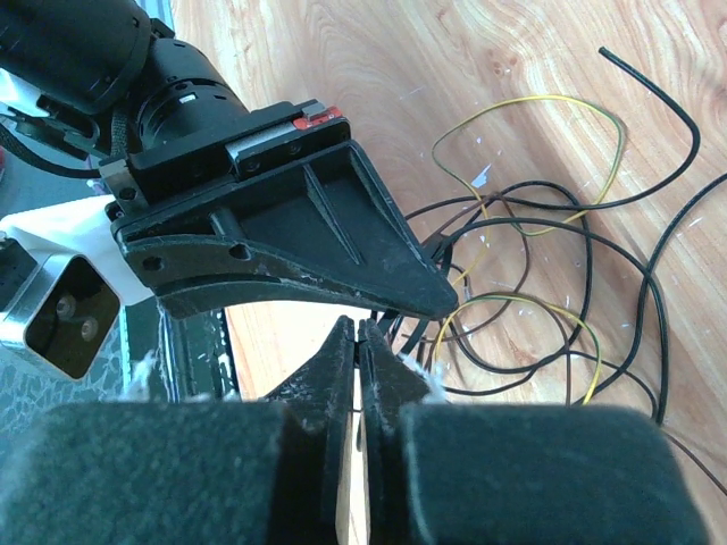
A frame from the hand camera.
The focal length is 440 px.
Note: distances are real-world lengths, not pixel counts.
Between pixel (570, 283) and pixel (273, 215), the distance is 169 mm.
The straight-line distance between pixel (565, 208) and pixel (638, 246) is 43 mm.
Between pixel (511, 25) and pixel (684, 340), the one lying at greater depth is pixel (511, 25).
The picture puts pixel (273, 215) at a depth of 170 mm.
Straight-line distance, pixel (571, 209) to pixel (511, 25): 143 mm.
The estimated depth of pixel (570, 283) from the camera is 243 mm.
